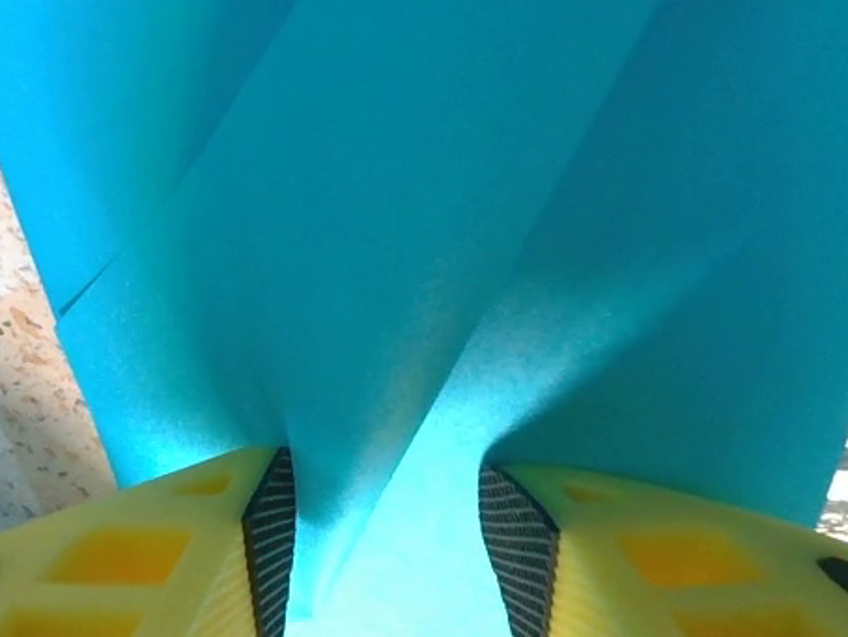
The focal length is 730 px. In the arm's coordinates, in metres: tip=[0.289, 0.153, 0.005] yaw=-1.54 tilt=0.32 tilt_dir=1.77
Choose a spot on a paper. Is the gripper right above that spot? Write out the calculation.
Paper: at (529, 202)
Spot straight below the gripper: (400, 482)
Error right in the image ≈ 0.013 m
Error up in the image ≈ 0.043 m
Image right, in the arm's axes = (cos(yaw), sin(yaw)) = (cos(-1.54), sin(-1.54)) = (0.031, -1.000)
Image up, in the arm's axes = (-sin(yaw), cos(yaw)) = (1.000, 0.031)
Move = error right × image right + error up × image up = 0.013 × (0.031, -1.000) + 0.043 × (1.000, 0.031) = (0.043, -0.012) m
New position = tip + move = (0.289, 0.153) + (0.043, -0.012) = (0.332, 0.141) m
Distance to move = √(0.043² + (-0.012)²) = 0.045 m
Lined up (within 0.02 m)? 0.045 ≥ 0.02, so no
